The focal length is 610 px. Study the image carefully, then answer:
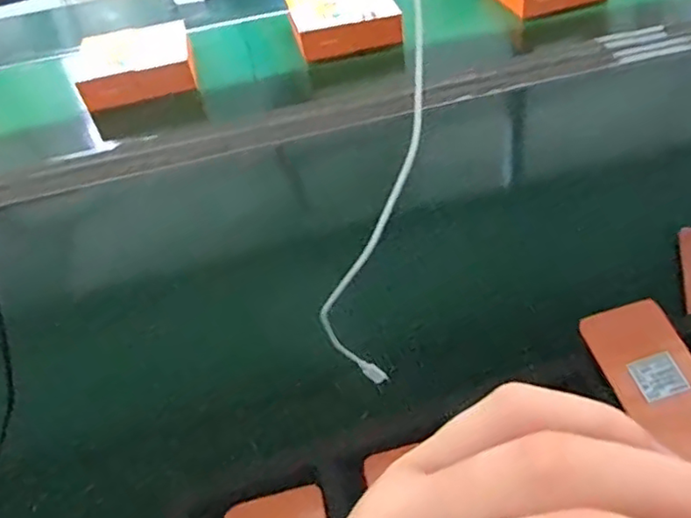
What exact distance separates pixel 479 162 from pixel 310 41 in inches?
29.41

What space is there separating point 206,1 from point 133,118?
0.509 meters

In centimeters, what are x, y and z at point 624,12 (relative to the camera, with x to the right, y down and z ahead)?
(70.7, -62.7, 149.6)

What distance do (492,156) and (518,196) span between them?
0.148 m

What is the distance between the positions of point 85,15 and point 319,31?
1.648 m

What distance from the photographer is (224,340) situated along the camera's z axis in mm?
1063

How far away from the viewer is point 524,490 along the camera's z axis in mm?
104

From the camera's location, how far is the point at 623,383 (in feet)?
1.561

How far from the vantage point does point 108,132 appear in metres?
1.098

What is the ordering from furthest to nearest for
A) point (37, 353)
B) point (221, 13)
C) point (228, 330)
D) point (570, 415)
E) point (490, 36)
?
point (221, 13) > point (490, 36) > point (228, 330) > point (37, 353) > point (570, 415)

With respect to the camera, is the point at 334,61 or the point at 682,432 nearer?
the point at 682,432

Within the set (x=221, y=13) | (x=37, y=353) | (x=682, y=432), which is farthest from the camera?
(x=221, y=13)

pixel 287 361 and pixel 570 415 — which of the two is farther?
pixel 287 361

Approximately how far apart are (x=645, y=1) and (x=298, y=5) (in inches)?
34.59

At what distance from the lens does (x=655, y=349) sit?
0.491 meters

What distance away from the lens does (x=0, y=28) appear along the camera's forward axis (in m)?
2.166

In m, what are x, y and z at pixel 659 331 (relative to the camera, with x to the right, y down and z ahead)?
(0.266, 0.061, 0.498)

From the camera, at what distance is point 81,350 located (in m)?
0.965

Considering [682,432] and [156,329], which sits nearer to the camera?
[682,432]

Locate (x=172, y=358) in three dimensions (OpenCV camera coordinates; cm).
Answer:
(-28.6, 16.5, 103.1)

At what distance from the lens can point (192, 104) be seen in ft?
3.648

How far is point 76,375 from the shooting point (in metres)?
0.958

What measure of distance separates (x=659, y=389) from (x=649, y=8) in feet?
4.346
